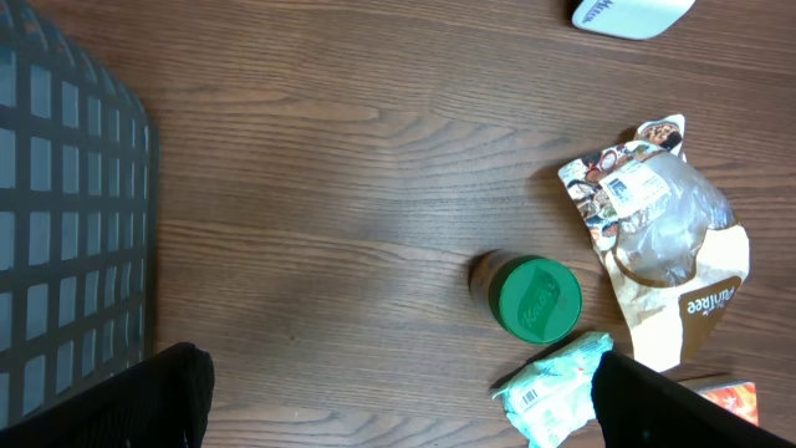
On which side, left or right, of the fingers is the basket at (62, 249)?

left

Is the gripper going to be short of the basket even after moving 0.06 m in the direction it points?

yes

